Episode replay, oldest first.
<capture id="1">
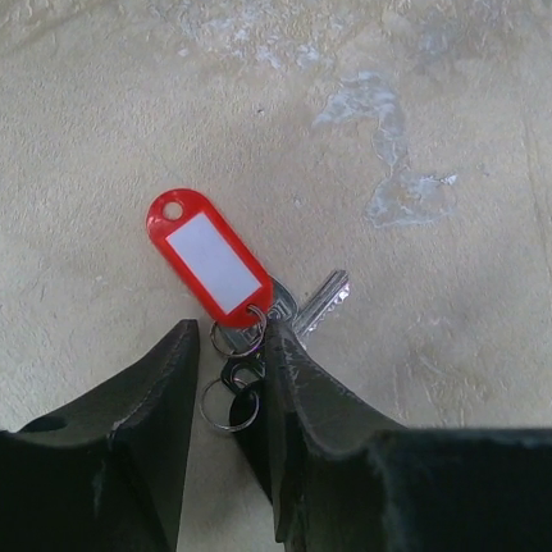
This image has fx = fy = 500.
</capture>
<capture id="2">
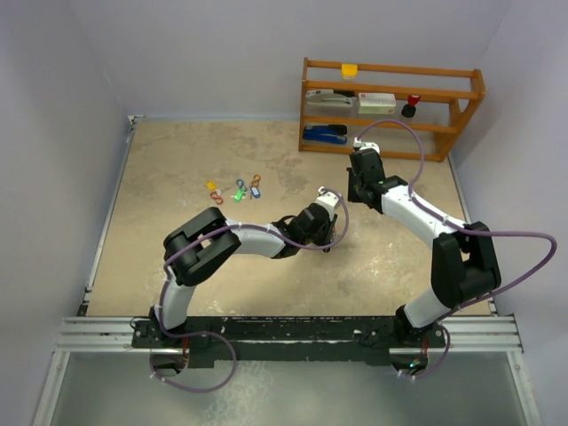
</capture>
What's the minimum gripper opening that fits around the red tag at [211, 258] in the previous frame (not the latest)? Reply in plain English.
Maybe 22 millimetres.
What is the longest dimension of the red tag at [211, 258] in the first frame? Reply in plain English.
It's 49 millimetres long.
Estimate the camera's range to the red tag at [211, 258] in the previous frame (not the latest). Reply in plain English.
That's 154 millimetres.
